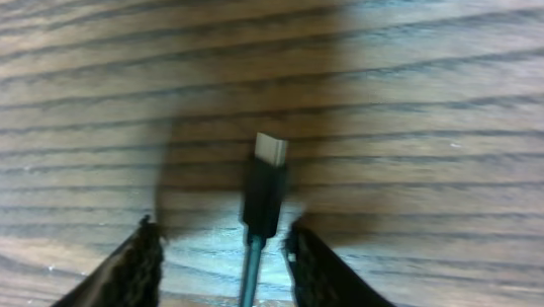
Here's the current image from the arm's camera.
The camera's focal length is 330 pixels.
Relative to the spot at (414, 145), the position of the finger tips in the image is lower.
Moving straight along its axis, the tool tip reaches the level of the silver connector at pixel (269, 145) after 0.3 in.
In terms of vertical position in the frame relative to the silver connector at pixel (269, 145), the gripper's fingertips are further down.
